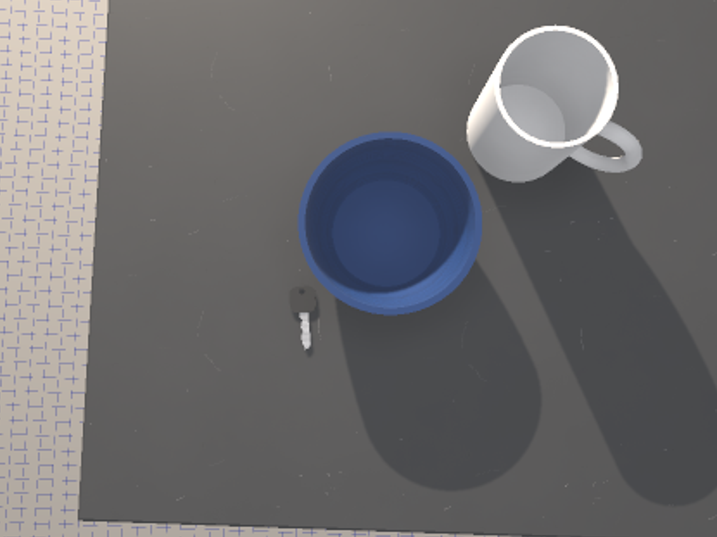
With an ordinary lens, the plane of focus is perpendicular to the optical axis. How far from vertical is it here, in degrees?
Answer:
85
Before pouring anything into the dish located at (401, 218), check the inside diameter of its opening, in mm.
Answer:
110
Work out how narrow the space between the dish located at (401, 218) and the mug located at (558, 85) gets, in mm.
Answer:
25
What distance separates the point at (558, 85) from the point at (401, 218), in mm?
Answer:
140
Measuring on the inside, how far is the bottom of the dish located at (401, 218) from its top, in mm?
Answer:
50
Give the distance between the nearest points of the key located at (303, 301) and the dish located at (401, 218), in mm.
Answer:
19
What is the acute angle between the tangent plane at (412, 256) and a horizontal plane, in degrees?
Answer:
0
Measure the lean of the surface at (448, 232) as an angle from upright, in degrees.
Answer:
28
